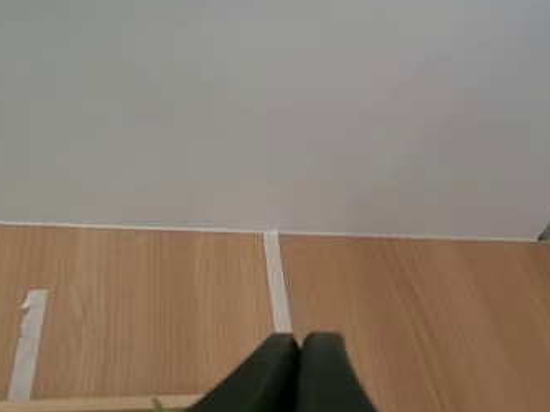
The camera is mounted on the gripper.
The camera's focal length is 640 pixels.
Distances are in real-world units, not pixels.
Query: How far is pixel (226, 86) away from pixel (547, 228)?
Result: 13.6 inches.
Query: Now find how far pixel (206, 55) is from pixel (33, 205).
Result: 7.0 inches.
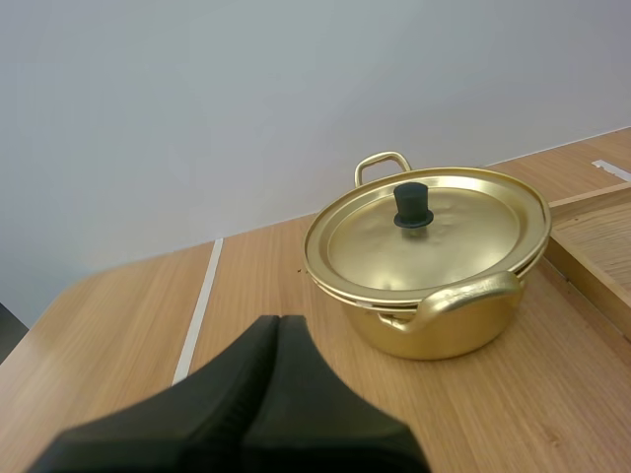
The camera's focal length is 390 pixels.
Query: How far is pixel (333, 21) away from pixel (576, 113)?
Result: 12.0 inches.
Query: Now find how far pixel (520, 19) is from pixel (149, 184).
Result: 17.5 inches.
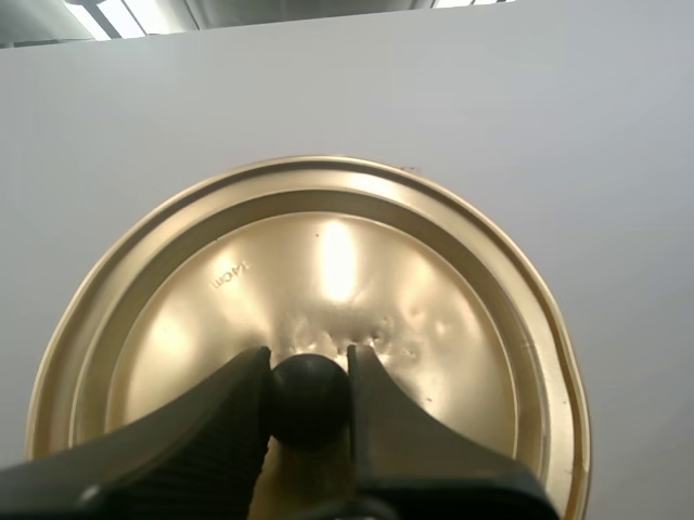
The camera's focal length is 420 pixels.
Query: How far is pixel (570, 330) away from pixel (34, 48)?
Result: 23.6 inches.
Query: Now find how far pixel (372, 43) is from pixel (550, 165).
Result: 8.8 inches.
